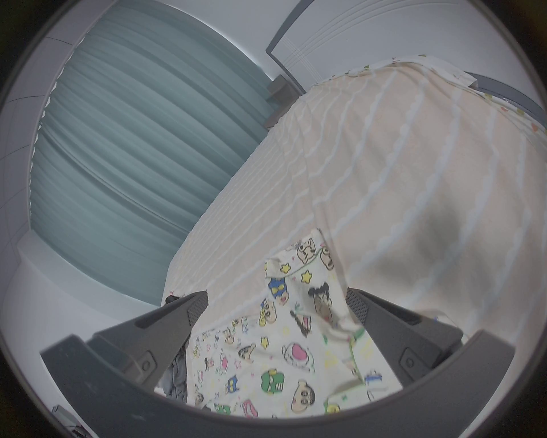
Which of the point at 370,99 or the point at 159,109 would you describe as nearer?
the point at 370,99

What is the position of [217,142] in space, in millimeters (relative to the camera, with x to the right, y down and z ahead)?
(-500, -681, 1183)

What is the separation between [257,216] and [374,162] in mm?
356

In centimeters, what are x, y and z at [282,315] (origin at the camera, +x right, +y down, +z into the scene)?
(1.5, 16.3, 22.2)

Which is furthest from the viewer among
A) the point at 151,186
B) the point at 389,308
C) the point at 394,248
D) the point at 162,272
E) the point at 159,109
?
the point at 162,272

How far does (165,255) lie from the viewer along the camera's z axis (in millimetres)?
1501

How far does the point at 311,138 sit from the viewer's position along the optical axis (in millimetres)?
403

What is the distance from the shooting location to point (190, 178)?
1.244 metres

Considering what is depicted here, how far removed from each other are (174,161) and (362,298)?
151.7 cm

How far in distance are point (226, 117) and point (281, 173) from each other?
1043 mm

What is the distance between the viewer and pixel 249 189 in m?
0.660

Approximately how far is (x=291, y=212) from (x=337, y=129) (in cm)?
23.3

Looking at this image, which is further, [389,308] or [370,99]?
[370,99]

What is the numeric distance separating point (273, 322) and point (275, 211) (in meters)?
0.279

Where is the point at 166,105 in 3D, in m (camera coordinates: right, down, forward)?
(-0.885, -0.939, 0.861)

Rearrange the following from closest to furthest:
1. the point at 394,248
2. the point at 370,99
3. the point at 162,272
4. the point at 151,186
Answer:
the point at 394,248 → the point at 370,99 → the point at 151,186 → the point at 162,272

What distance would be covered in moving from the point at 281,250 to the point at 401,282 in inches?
9.20

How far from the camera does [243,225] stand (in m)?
0.523

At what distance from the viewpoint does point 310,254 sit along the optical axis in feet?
0.816

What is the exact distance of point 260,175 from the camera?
653 mm

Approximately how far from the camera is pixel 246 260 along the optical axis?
401 mm

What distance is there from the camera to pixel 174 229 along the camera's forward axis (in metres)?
1.400

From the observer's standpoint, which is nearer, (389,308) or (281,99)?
(389,308)
